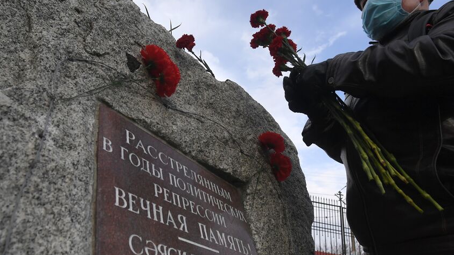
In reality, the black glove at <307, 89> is 11.1 cm wide.
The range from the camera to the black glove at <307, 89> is 112.0 cm.
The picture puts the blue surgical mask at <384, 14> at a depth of 115.0 cm.
